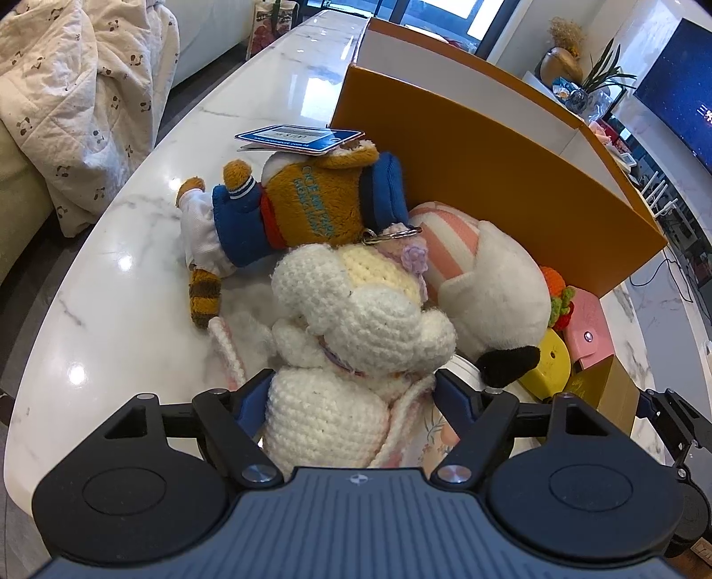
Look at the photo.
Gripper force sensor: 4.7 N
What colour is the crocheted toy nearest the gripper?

Mostly white

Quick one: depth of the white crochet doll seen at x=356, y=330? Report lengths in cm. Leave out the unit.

11.6

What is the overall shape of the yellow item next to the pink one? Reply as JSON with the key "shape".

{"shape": "round"}

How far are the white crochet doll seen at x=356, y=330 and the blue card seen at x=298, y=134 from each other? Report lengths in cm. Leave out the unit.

10.6

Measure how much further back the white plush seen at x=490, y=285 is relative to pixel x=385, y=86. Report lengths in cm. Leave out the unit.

2.2

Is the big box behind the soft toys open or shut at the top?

The big box is open at the top.

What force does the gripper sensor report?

4.7 N

